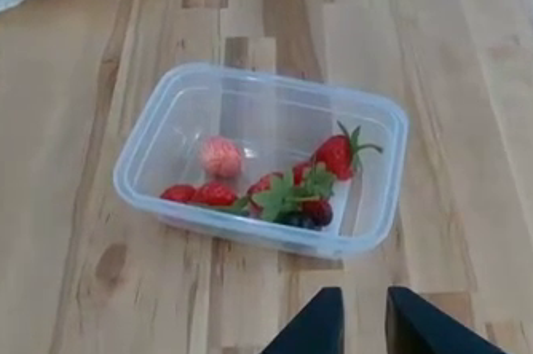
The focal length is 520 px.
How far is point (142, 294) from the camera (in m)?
0.328
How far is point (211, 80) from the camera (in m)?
0.367
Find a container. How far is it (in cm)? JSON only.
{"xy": [276, 114], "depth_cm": 38.2}
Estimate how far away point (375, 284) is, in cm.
33.9
